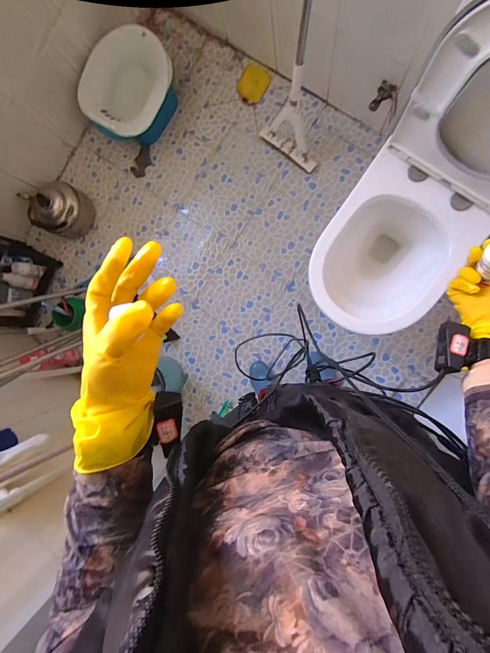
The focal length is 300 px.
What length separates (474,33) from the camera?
1.525 ft

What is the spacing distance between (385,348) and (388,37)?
94.8 centimetres

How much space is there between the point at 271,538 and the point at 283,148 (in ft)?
4.215

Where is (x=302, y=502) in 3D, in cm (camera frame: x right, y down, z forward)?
(4.2, 12.9, 22.1)

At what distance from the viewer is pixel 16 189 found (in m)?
1.214

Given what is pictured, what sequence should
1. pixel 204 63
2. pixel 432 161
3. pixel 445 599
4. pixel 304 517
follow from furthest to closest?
pixel 204 63 > pixel 432 161 > pixel 304 517 > pixel 445 599

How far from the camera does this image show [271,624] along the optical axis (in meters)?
0.160

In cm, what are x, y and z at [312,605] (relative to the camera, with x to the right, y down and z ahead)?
(3.3, 13.8, 15.0)

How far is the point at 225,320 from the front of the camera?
128.1cm

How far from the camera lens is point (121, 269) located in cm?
29.1

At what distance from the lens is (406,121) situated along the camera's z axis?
0.679 metres

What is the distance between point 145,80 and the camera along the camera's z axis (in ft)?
3.732

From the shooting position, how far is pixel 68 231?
1.316 meters

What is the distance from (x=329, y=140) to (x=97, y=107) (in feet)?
2.927

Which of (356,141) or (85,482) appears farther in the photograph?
(356,141)

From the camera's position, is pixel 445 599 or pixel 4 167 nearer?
pixel 445 599

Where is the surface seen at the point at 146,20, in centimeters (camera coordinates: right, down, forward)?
(-39.2, -122.3, 121.2)

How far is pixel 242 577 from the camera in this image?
0.605 ft

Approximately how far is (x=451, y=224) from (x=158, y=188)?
1.089 m

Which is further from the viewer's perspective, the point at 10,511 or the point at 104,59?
the point at 104,59

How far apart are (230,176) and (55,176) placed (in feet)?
2.495

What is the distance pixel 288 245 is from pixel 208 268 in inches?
13.77

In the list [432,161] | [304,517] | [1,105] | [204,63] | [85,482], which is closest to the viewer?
[304,517]
